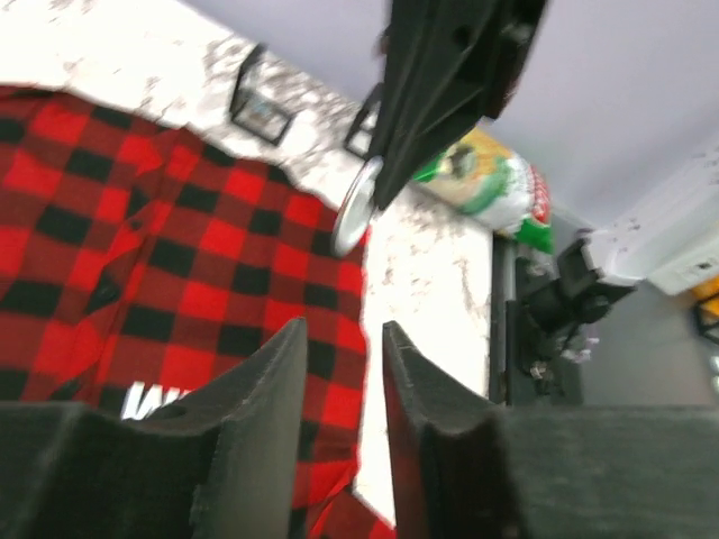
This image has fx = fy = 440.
Compute the lateral displacement of the garment at 169,258 from the center of the fingertips. In centimeters, please. Roughly is fine. Don't use digits.
Answer: Left by eighteen centimetres.
How deep is the garment at 169,258 relative to the fingertips, in the gripper's pointing direction (centimeters)? Roughly is fine. Don't use digits.
Answer: Twenty centimetres.
Is the brooch at 357,208 inside 4 centimetres of the manipulator's finger tips? True or false?
Answer: False.
